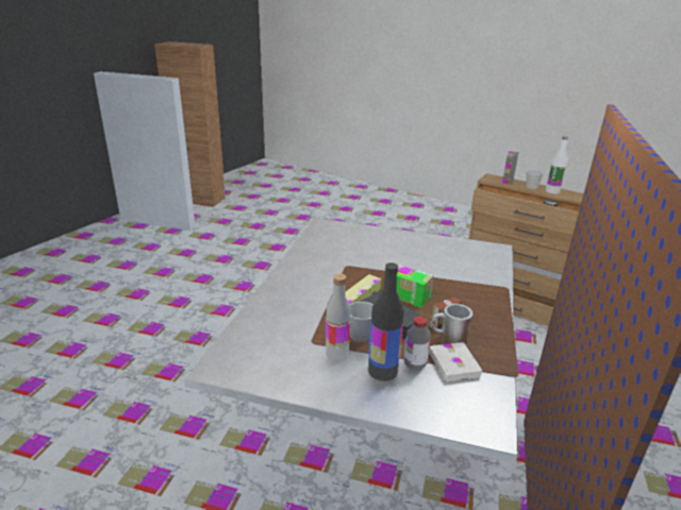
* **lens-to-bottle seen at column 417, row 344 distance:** 1.3 m
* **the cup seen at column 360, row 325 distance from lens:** 1.4 m
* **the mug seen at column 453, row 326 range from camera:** 1.4 m
